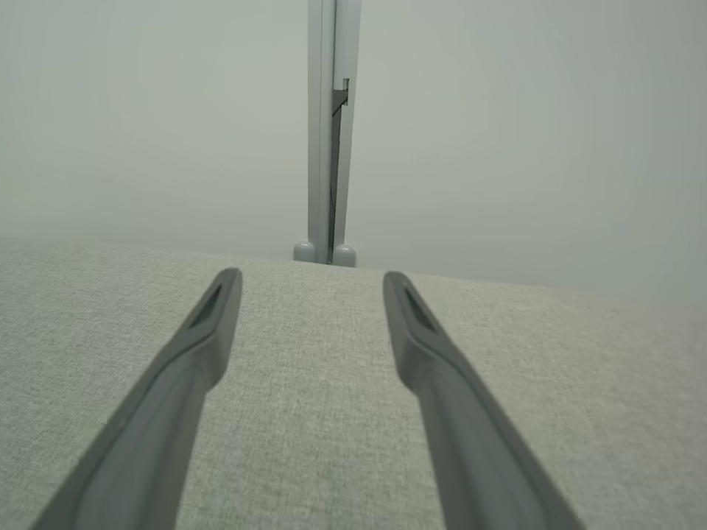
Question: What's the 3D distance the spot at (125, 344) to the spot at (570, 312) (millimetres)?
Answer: The distance is about 322 millimetres.

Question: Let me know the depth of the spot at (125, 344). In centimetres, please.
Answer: That's 20.7 centimetres.

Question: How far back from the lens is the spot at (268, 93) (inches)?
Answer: Estimated at 20.1 inches.

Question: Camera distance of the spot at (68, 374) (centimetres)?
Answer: Its depth is about 18.2 centimetres.

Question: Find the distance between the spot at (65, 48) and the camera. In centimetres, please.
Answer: Depth: 49.6 centimetres.

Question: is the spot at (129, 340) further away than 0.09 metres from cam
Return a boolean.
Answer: true

